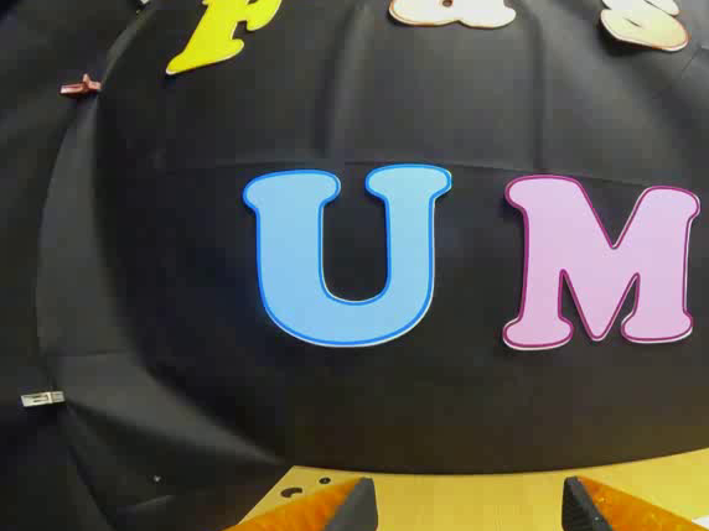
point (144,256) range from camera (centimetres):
72
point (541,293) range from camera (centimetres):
55
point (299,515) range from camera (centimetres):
11
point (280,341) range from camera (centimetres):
67
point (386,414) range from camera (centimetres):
65
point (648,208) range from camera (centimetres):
50
